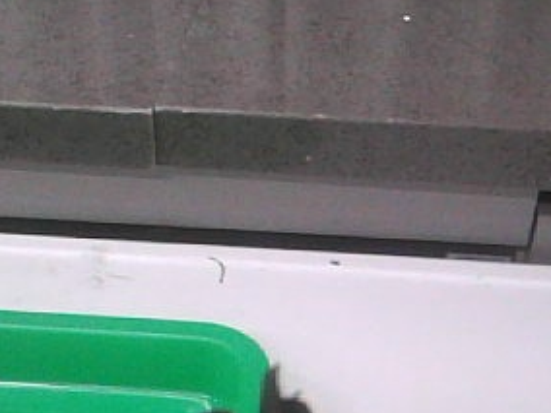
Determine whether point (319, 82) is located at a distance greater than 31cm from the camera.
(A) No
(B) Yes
B
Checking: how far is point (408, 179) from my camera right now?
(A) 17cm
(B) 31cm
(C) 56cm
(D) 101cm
C
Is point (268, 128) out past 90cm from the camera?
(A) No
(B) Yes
A
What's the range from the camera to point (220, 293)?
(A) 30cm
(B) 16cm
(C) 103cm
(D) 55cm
D
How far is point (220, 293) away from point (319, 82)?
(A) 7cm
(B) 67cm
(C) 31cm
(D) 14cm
D
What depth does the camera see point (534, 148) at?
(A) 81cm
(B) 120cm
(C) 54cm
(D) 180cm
C
